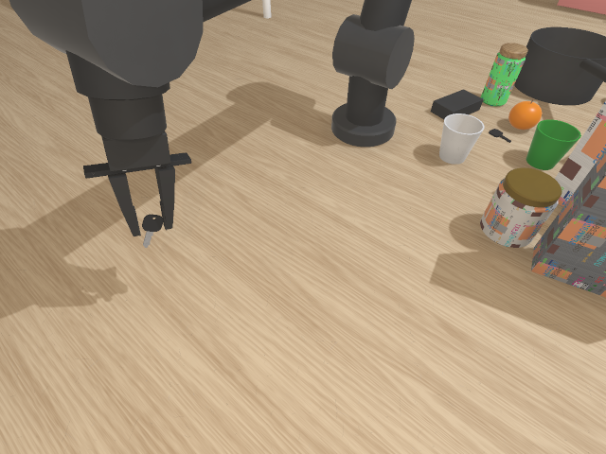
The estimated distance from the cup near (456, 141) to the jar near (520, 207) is 217 mm.
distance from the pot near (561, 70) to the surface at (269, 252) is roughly 825 mm
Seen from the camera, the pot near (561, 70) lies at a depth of 861 mm.
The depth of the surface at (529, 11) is 1379 mm.
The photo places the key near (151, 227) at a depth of 446 mm.
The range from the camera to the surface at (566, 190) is 649 mm.
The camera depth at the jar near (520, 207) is 539 mm.
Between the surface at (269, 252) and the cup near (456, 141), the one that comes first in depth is the surface at (269, 252).
